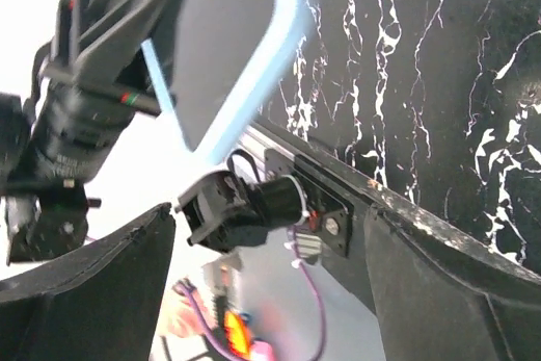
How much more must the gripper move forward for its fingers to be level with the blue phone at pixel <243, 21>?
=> ~4.5 cm.
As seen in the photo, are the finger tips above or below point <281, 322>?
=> Above.
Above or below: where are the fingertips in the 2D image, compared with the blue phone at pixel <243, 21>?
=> Below.
